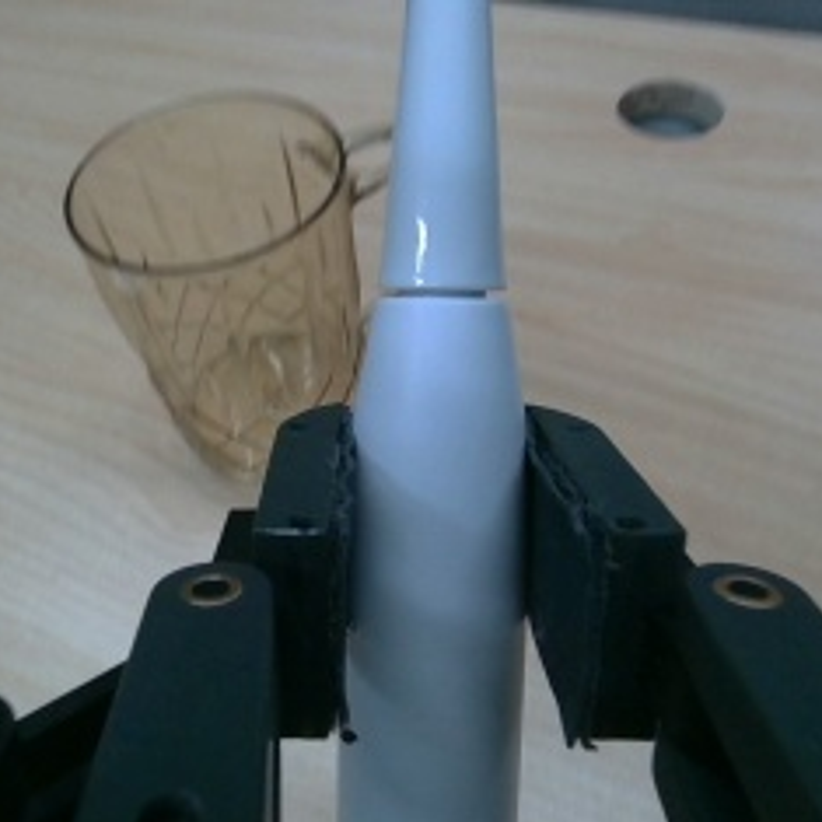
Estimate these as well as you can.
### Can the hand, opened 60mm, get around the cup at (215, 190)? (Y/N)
N

